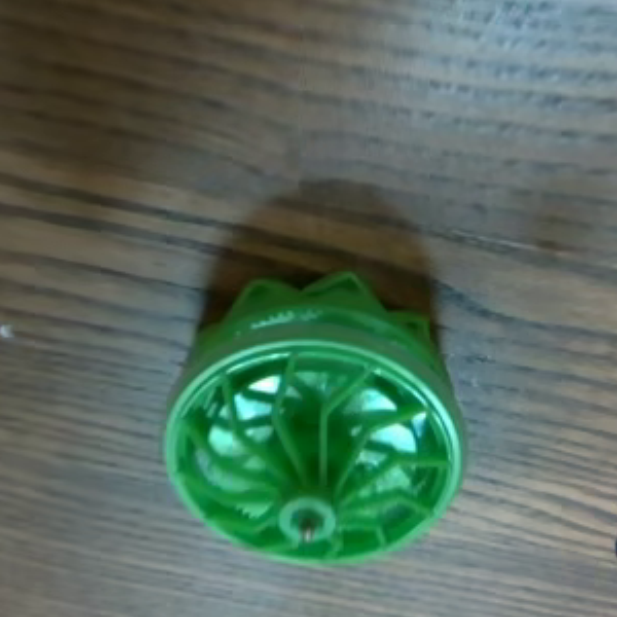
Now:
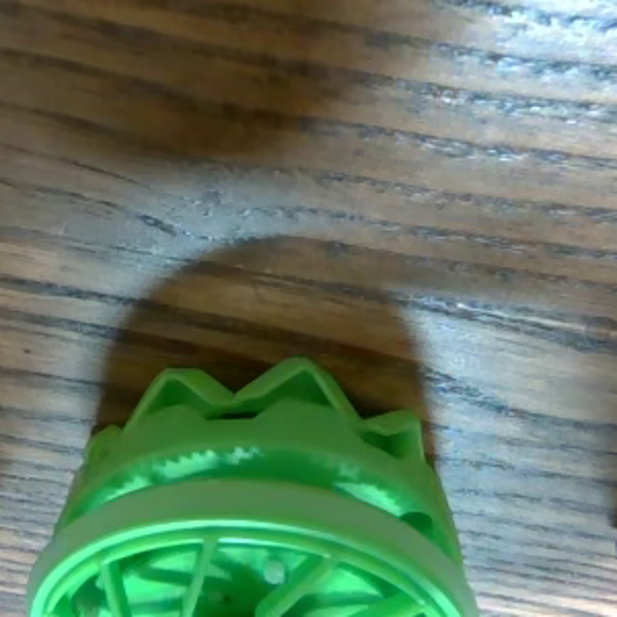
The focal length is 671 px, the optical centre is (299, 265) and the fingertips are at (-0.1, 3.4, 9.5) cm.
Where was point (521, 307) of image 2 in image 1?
[494, 233]
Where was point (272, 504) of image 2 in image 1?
[331, 333]
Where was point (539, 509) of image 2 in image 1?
[516, 398]
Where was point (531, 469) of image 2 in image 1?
[508, 363]
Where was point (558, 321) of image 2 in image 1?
[520, 244]
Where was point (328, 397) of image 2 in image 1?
[365, 295]
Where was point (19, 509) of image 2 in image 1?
[135, 396]
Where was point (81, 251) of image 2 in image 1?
[204, 190]
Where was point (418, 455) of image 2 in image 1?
[426, 340]
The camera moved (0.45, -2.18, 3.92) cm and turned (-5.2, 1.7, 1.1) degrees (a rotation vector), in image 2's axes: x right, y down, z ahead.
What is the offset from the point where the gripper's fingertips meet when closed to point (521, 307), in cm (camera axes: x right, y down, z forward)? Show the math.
Same point in image 1: (494, 233)
Lens distortion: small
Without the rotation = (494, 233) rotated by (5.2, -1.7, -1.1) degrees = (473, 168)
Shift in y = 168 - 307 = -139 px
Pixels from centre = 168 - 265 = -97 px
Depth = (focal length * move down - pixels from centre * move ahead) / shift = (671 * (-2.18) - (-97) * 3.92) / (-139) = (-1462.78 - (-380.24)) / (-139) = -1082.54 / (-139) = 7.8 cm
Right of the camera = (x - centre x) * depth / focal length = (521 - 299) * 7.8 / 671 = 2.6 cm
Down from the camera = (y - centre y) * depth / focal length = (307 - 265) * 7.8 / 671 = 0.5 cm
Offset = (right, down, depth) - fingertips = (2.6, 0.5, 7.8) - (-0.1, 3.4, 9.5) = (2.7, -2.9, -1.7) cm
Would closing now pinch that exact spot? no
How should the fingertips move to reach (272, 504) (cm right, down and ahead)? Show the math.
Same point in image 1: (331, 333)
Lens distortion: small
Without the rotation = (331, 333) rotated by (5.2, -1.7, -1.1) degrees = (312, 271)
Shift in y = 271 - 504 = -233 px
Pixels from centre = 271 - 265 = 6 px
Depth = (focal length * move down - pixels from centre * move ahead) / shift = (671 * (-2.18) - 6 * 3.92) / (-233) = (-1462.78 - 23.52) / (-233) = -1486.3 / (-233) = 6.4 cm
Right of the camera = (x - centre x) * depth / focal length = (272 - 299) * 6.4 / 671 = -0.3 cm
Down from the camera = (y - centre y) * depth / focal length = (504 - 265) * 6.4 / 671 = 2.3 cm
Offset = (right, down, depth) - fingertips = (-0.3, 2.3, 6.4) - (-0.1, 3.4, 9.5) = (-0.2, -1.1, -3.1) cm
Would closing now pinch that exact spot? no
